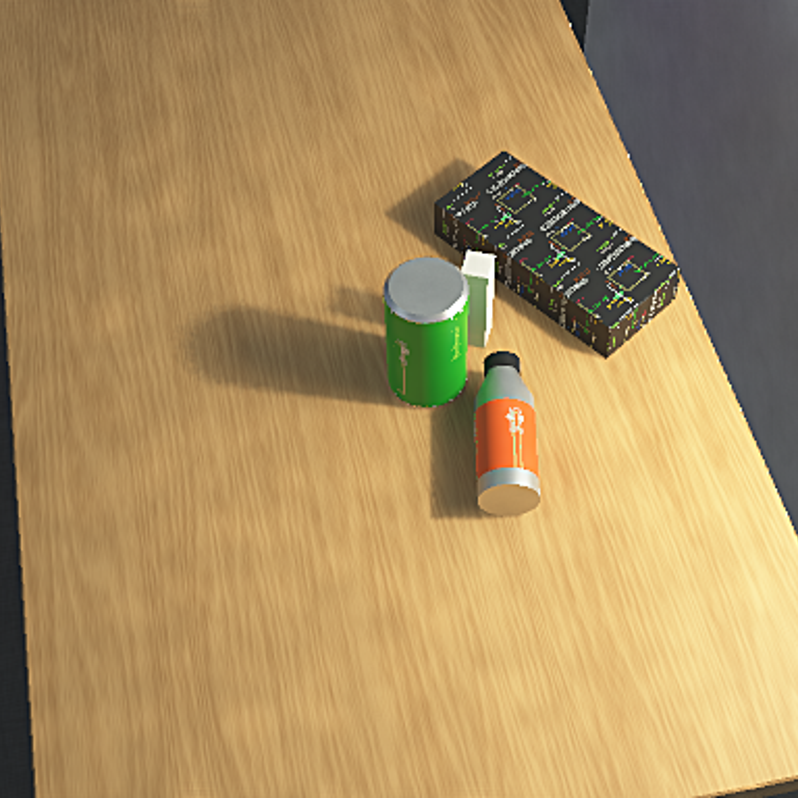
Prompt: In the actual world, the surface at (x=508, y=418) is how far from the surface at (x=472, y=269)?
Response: ~5 inches

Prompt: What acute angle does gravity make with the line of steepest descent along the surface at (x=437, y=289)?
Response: ~90 degrees

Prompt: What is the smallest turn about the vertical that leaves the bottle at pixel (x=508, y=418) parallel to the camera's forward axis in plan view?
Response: ~2 degrees

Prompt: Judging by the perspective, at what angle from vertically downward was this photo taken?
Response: ~35 degrees

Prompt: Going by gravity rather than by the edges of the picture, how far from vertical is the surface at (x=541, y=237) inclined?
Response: ~90 degrees

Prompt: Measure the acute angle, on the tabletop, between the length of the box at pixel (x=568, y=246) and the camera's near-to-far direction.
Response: ~43 degrees

